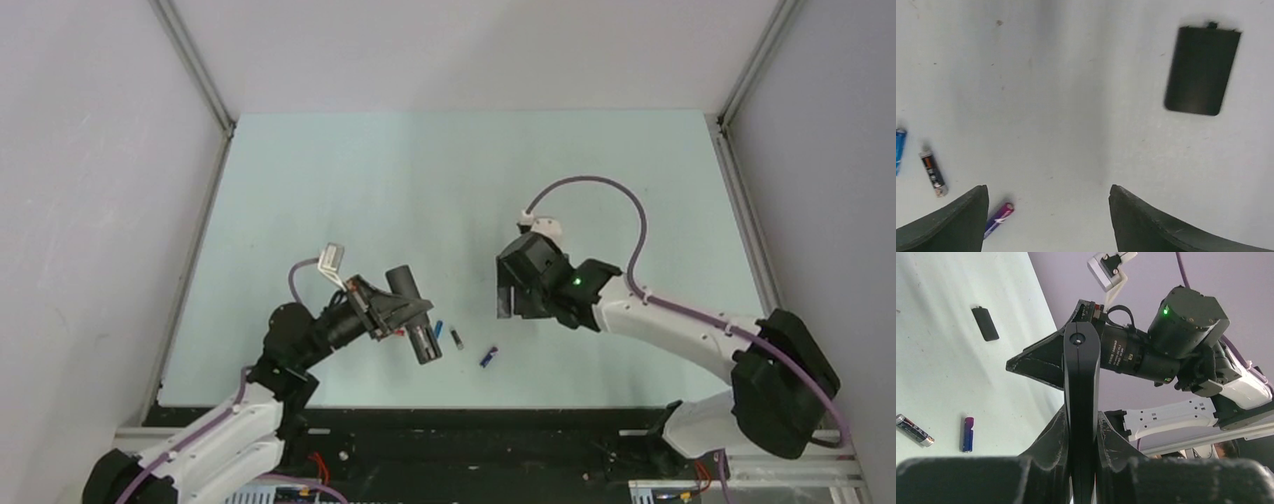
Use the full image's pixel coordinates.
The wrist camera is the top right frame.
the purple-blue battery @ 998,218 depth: 24.1cm
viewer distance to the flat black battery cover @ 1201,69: 18.8cm
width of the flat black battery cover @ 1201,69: 3.9cm
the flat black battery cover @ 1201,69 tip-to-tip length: 6.1cm
